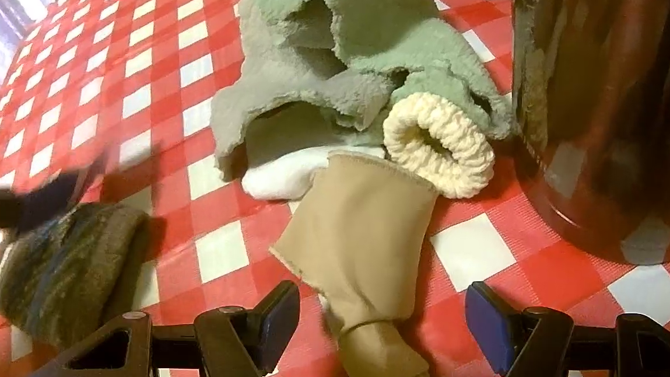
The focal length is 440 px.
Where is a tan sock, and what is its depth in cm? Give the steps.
Position in the image: (353, 238)
Endpoints: (347, 372), (357, 155)
Apparent span = sqrt((357 - 347)**2 + (372 - 155)**2) = 217 px
True span ~ 8.3 cm
Depth = focal length * true span / apparent span = 440 * 8.3 / 217 = 16.8 cm
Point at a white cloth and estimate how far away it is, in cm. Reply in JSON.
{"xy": [284, 178], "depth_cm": 21.1}
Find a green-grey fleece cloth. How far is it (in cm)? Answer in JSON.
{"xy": [343, 30], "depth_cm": 18.7}
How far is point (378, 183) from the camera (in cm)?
16.9
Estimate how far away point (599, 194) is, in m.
0.134
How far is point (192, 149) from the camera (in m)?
0.253
